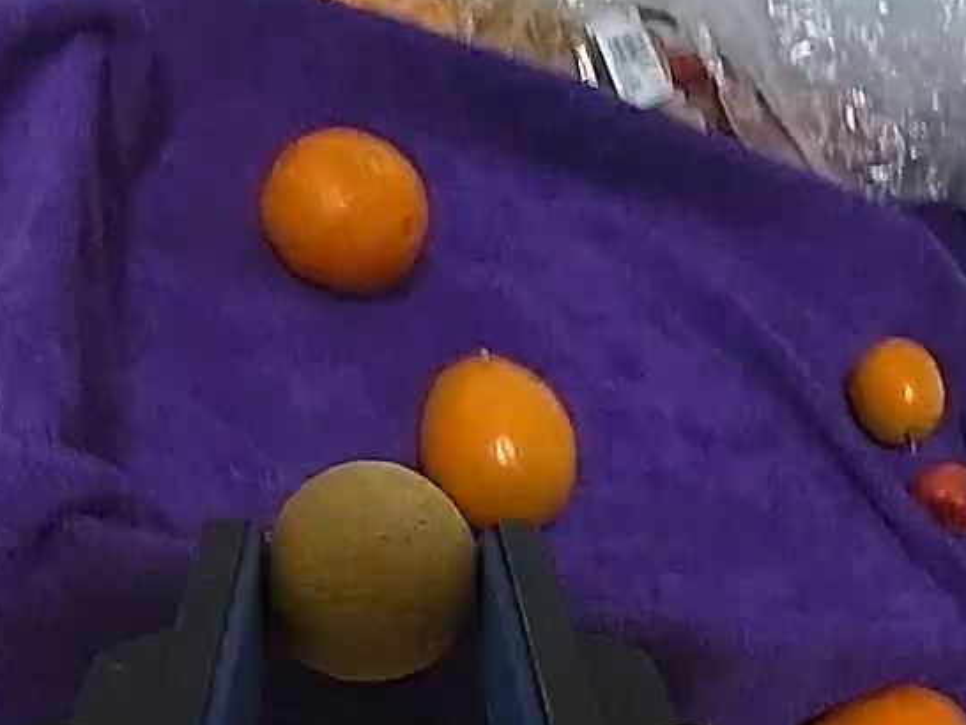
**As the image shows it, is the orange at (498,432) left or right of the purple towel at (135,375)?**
Right.

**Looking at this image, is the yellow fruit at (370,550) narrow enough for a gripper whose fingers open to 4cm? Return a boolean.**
True

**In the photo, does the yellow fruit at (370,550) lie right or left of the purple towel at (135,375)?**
Right.

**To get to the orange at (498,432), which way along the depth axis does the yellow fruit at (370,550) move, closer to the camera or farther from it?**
Farther.

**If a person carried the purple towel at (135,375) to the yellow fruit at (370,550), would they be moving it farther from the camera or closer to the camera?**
Closer.

